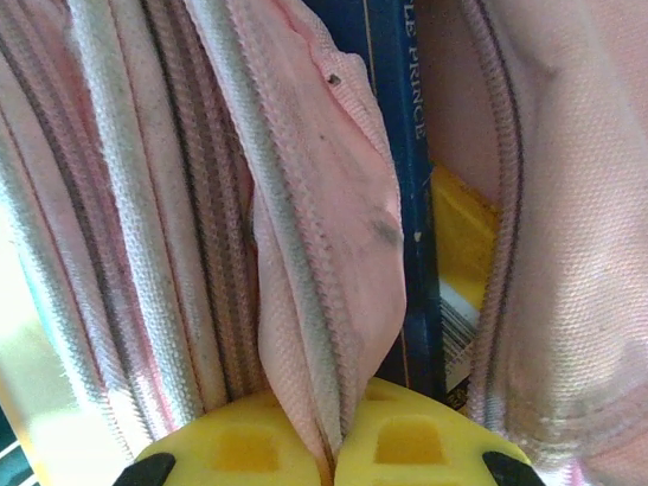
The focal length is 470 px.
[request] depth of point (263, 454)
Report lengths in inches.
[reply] around 2.7 in
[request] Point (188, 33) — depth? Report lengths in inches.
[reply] around 3.0 in
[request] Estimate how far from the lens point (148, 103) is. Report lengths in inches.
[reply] around 3.0 in
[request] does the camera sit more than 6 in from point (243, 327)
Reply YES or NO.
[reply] NO
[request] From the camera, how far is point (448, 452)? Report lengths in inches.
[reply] around 2.5 in
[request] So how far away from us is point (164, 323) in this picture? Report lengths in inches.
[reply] around 3.2 in
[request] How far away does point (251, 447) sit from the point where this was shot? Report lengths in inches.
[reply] around 2.8 in
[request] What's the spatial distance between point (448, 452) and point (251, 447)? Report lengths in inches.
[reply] around 1.1 in
